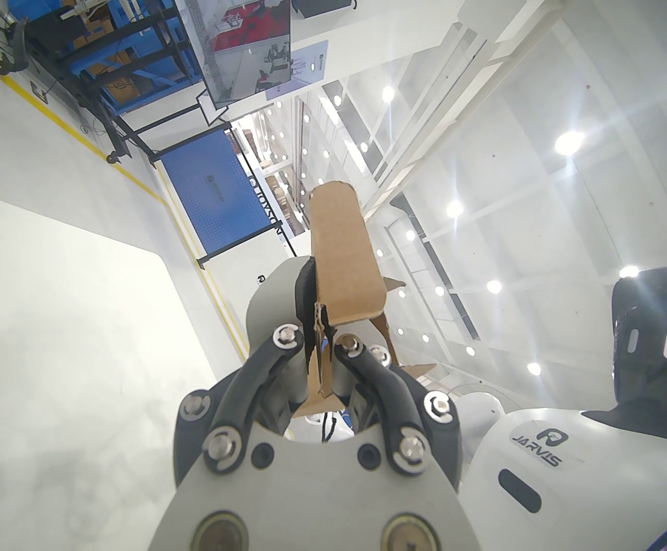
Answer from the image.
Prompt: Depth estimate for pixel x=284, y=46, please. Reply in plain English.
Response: Maybe 2.04 m.

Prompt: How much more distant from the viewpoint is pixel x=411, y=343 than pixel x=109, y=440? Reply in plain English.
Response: 6.76 m.

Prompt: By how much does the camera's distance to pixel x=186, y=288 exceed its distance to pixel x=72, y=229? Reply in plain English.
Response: Roughly 2.02 m farther from the camera.

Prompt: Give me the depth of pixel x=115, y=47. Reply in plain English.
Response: Pixel x=115, y=47 sits about 1.74 m away.

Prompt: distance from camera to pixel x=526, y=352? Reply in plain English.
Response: I'd say 4.44 m.

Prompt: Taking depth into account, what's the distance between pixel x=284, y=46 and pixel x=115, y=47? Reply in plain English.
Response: Just about 1.35 m.

